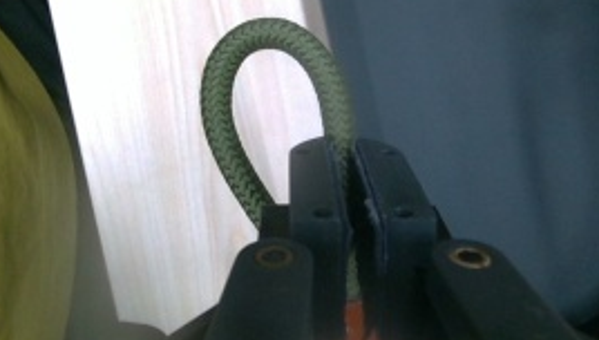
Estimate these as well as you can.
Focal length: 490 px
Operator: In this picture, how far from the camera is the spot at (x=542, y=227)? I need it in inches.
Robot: 9.7
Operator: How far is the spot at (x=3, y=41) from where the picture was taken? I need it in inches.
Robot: 12.4
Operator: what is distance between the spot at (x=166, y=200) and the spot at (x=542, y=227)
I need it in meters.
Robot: 0.192
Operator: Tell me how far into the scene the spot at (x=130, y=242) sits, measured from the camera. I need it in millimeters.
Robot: 256
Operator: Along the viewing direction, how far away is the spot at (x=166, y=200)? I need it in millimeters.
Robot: 253
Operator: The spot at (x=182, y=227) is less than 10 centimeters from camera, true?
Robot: No.
